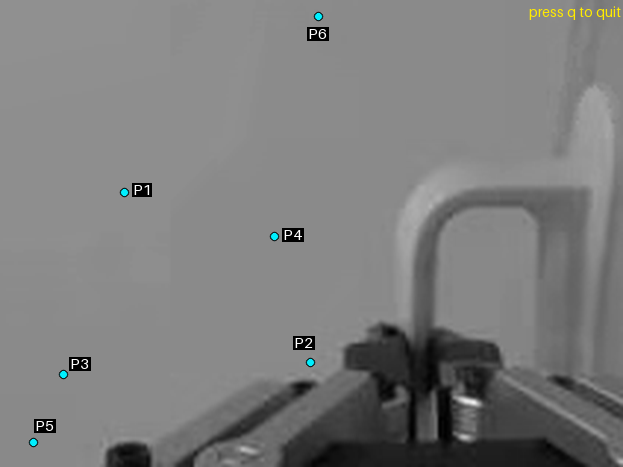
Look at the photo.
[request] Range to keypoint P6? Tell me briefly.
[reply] The depth of keypoint P6 is 54.1 cm.
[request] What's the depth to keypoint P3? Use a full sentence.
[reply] By my estimate, keypoint P3 is 65.2 cm from the camera.
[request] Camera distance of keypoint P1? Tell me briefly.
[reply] From the lens, keypoint P1 is about 59.7 cm away.
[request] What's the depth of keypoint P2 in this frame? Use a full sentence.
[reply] The estimated depth of keypoint P2 from the camera is 63.0 cm.
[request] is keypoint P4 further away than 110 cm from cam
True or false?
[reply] false
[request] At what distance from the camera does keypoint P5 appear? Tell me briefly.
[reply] Keypoint P5 lies at roughly 67.4 cm from the camera.
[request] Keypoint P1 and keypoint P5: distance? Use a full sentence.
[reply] The actual distance between keypoint P1 and keypoint P5 is close to 19.4 cm.
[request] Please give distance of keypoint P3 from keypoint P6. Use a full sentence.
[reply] A straight line from keypoint P3 to keypoint P6 would be 29.2 cm long.
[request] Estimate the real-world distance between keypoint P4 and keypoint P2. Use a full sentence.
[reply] The 3D distance between keypoint P4 and keypoint P2 comes to 8.9 cm.
